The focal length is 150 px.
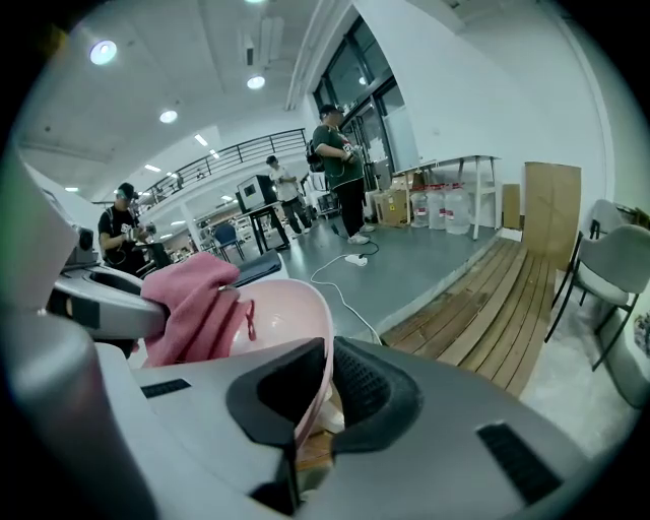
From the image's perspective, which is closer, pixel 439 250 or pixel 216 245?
pixel 439 250

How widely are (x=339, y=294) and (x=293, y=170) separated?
5.964 m

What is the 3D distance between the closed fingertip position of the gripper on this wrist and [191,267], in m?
0.125

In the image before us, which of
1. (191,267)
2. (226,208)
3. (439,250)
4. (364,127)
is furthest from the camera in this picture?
(226,208)

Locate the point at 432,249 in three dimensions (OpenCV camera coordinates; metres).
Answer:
(0.905, -0.127, 1.220)

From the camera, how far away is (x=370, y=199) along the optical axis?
2399 mm

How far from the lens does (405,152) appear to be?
2.302 meters

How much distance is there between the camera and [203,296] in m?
0.102

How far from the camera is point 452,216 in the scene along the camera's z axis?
1308 millimetres

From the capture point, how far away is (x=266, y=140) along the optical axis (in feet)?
14.257

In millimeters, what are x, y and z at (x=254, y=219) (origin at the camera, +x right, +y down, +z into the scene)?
(-1158, -675, 2206)

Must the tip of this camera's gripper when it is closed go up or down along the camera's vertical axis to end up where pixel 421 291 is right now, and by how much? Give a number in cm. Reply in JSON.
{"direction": "down", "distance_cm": 11.2}

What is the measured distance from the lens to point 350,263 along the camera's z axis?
1.403 metres

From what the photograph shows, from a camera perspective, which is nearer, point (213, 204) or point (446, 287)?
point (446, 287)

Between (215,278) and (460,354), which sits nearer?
(215,278)

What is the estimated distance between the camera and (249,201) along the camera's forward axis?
2.085 m

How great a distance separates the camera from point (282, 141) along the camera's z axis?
4.538 metres

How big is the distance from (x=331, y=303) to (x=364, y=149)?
3.768 m

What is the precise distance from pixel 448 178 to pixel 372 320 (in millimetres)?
2075

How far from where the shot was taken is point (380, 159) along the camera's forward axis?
2886 mm

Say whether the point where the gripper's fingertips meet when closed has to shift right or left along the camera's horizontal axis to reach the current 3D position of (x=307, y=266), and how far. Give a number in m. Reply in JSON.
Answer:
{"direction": "left", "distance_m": 0.227}

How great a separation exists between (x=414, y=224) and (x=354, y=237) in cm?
84.1

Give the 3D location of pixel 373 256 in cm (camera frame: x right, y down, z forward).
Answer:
(40.8, -6.7, 141.3)

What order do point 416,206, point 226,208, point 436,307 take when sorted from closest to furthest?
point 436,307
point 416,206
point 226,208

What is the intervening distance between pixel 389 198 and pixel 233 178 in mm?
5112

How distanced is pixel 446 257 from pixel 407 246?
41.5 centimetres

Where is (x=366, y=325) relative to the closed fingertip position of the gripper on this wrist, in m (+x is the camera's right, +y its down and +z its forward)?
(0.191, 0.258, 0.631)
